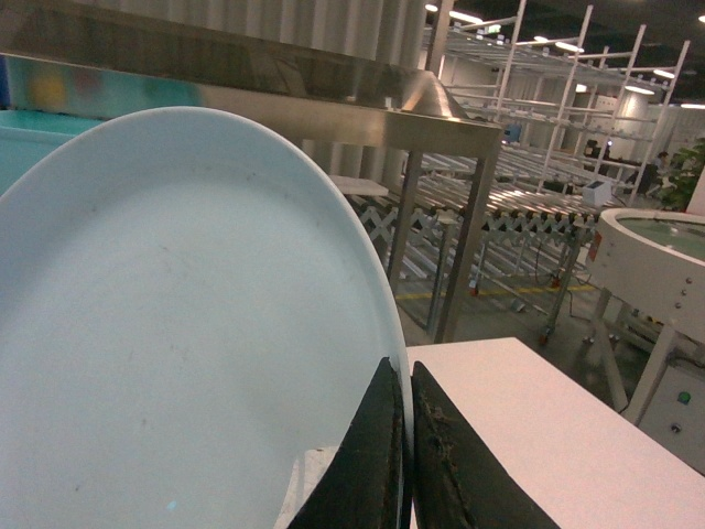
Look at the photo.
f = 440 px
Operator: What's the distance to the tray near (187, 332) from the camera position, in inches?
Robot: ~5.4 inches
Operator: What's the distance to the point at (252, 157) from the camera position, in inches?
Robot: ~5.0 inches
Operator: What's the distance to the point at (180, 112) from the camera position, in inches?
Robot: ~5.0 inches
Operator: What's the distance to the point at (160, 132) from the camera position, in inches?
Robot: ~5.3 inches
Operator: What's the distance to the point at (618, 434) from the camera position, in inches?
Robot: ~25.8 inches
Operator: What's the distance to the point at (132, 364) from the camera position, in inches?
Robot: ~5.6 inches
